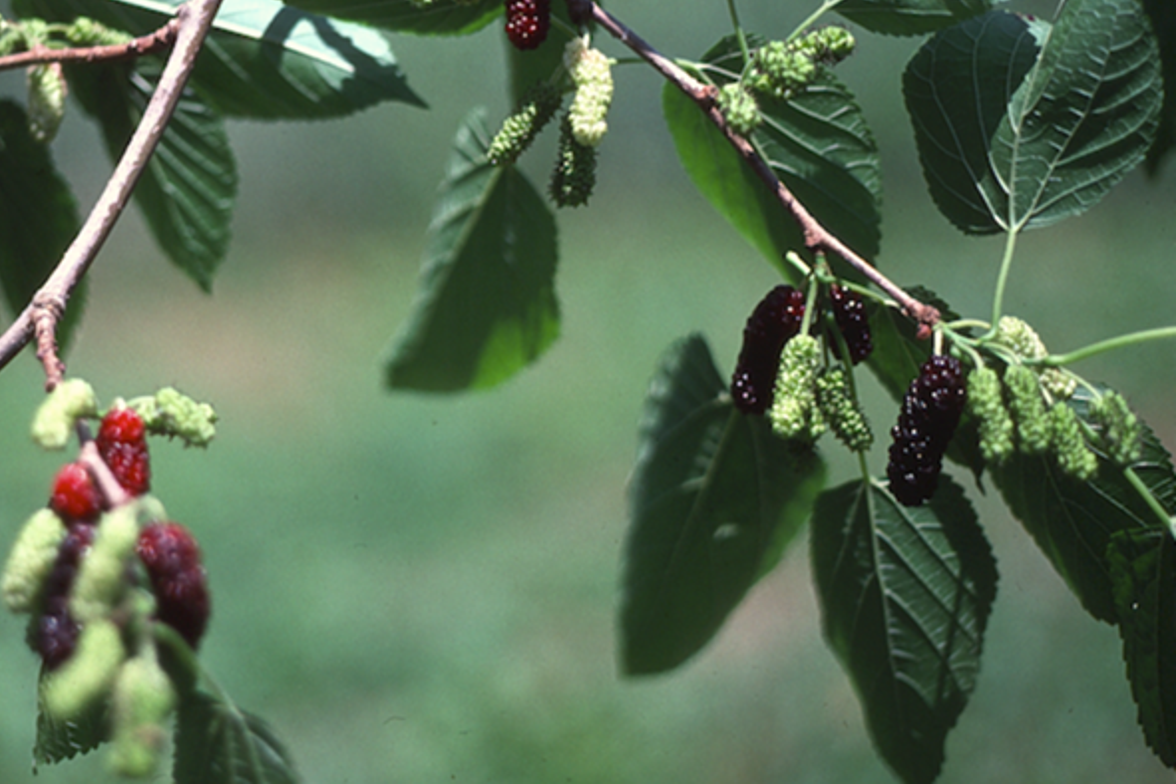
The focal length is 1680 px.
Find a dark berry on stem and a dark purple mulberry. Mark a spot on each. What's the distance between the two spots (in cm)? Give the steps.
Dark berry on stem: at (765, 347), depth: about 30.8 cm
Dark purple mulberry: at (926, 428), depth: about 28.6 cm
Offset across the image: about 2.7 cm
Depth offset = 30.8 - 28.6 = 2.2 cm
Total distance = sqrt(offset across the image^2 + depth offset^2) = sqrt(2.7^2 + 2.2^2) = 3.5 cm
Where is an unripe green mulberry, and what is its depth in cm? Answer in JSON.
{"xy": [106, 566], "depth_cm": 22.5}
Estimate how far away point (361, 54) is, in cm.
37.1
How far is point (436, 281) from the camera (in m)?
0.450
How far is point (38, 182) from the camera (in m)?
0.399
